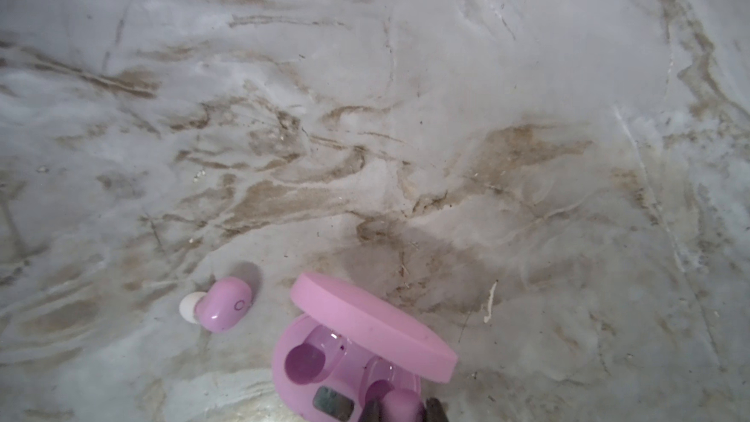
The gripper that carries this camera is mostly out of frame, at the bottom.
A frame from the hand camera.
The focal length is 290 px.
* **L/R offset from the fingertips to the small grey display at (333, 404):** left by 2.5 cm
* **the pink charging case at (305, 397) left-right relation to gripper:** left
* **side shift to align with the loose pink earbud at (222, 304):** left by 6.9 cm
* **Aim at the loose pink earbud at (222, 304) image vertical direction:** up
